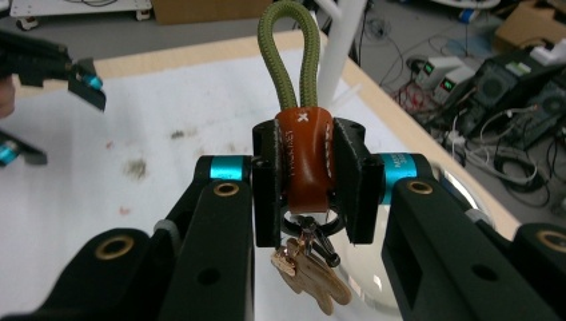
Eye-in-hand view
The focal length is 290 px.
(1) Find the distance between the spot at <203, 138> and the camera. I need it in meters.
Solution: around 0.37 m
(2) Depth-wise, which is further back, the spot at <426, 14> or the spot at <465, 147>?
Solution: the spot at <426, 14>
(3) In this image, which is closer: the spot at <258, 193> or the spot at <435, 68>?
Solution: the spot at <258, 193>
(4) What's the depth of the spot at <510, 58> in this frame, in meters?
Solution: around 1.28 m
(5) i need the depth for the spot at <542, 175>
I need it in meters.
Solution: around 1.34 m
